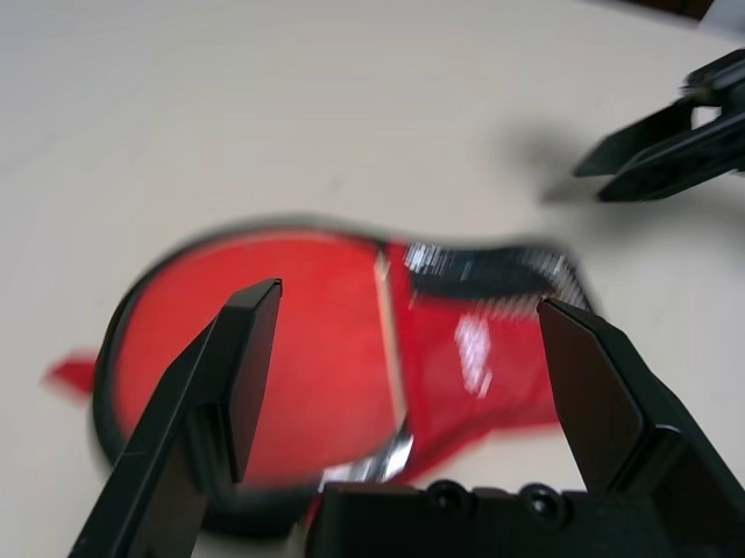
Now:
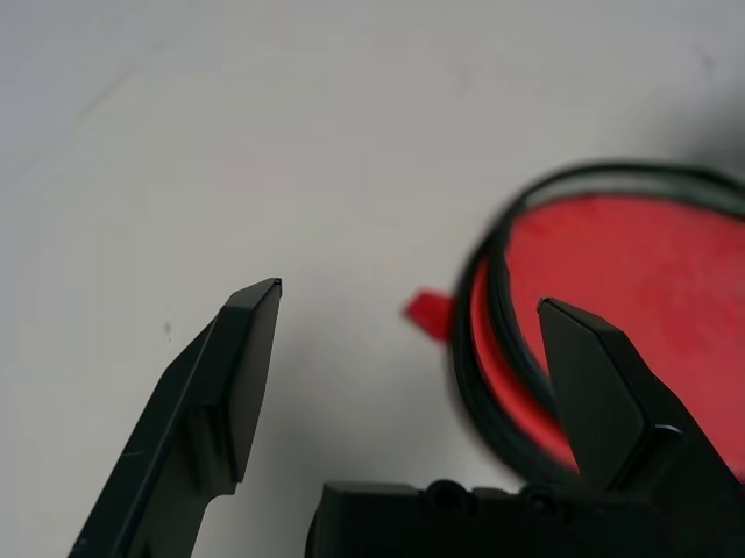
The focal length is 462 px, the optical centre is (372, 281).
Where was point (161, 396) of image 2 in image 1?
on the gripper
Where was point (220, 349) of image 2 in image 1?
on the gripper
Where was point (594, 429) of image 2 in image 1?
on the gripper
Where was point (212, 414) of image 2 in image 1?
on the gripper
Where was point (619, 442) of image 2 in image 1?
on the gripper
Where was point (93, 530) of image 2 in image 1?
on the gripper
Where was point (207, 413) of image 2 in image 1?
on the gripper
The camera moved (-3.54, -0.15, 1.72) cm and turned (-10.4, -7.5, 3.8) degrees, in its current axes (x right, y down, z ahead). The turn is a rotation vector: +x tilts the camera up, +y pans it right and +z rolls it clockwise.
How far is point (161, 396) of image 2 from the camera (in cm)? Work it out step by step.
In image 1: it moves with the camera, so can't triangulate
Estimated depth ≈ 7.9 cm
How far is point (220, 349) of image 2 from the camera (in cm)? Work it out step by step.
In image 1: it moves with the camera, so can't triangulate
Estimated depth ≈ 9.0 cm
